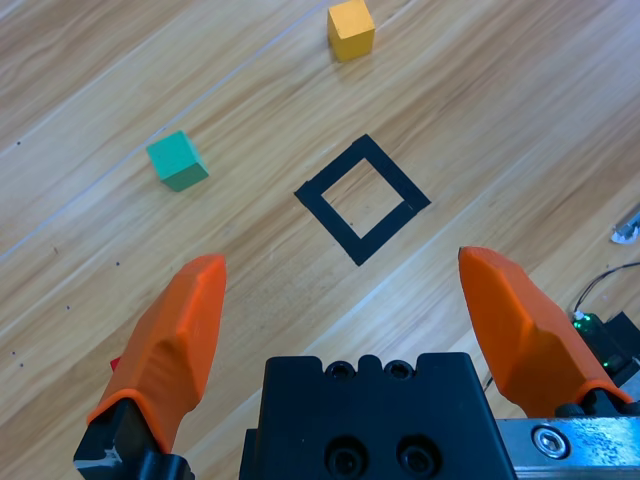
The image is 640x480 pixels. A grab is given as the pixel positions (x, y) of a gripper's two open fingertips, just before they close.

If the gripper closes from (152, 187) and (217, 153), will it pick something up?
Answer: Yes

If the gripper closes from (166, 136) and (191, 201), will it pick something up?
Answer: Yes

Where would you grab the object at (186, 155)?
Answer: [[156, 179], [209, 152]]

